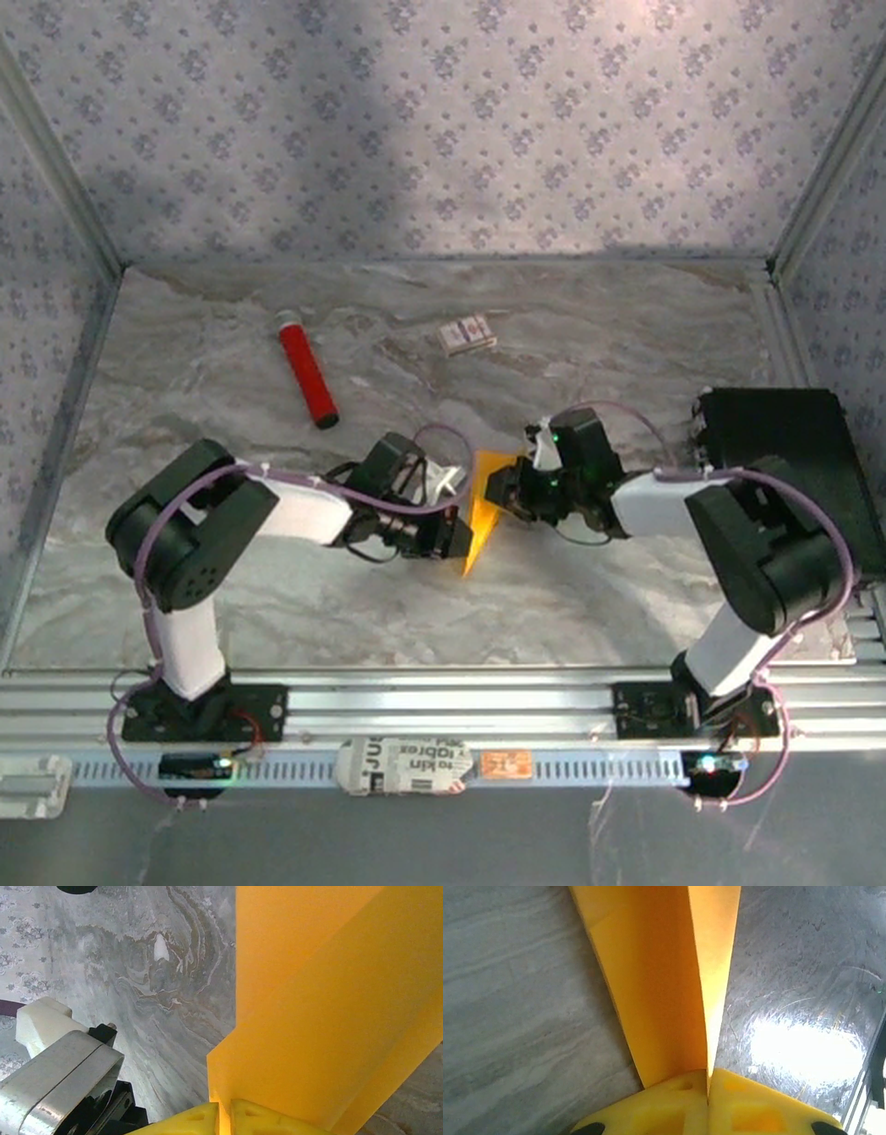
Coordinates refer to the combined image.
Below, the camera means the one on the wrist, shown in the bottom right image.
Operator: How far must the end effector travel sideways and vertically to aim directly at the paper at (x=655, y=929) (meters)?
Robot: left 0.011, then up 0.048
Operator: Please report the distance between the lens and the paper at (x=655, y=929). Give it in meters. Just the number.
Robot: 0.071
